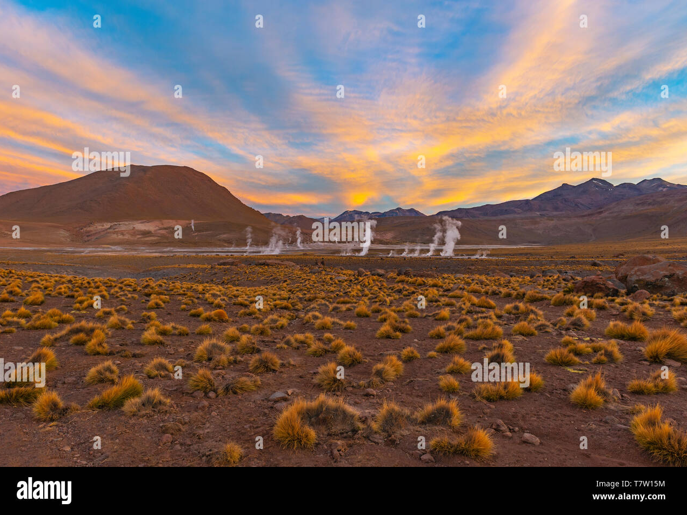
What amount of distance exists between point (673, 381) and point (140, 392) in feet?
31.7

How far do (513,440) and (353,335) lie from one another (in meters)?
7.04

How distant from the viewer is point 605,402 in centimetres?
537

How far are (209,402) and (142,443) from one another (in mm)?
1401

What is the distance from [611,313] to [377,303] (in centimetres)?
971

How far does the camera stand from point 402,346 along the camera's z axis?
9.73 metres

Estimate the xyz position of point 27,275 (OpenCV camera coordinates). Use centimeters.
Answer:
(-2564, 151, 2586)

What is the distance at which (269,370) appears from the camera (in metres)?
7.54

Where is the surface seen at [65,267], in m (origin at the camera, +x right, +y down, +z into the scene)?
(-34.51, 1.30, 39.58)

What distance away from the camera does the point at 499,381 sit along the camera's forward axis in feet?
20.8

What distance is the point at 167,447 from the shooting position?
4.31 meters

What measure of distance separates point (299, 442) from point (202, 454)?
1.22 m

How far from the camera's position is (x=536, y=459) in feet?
12.9

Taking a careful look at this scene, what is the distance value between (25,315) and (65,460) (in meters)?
11.7

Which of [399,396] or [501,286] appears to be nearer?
[399,396]

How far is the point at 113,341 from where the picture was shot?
952 centimetres

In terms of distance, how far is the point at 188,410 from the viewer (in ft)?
17.7

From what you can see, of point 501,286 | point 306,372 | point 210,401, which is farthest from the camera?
point 501,286

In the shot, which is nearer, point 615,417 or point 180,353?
point 615,417

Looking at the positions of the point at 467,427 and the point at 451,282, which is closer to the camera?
the point at 467,427

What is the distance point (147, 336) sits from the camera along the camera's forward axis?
941 cm

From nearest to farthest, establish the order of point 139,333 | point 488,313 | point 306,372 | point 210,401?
point 210,401
point 306,372
point 139,333
point 488,313

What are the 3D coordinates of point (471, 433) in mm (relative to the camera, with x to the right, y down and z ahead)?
(1625, 2249, 4101)
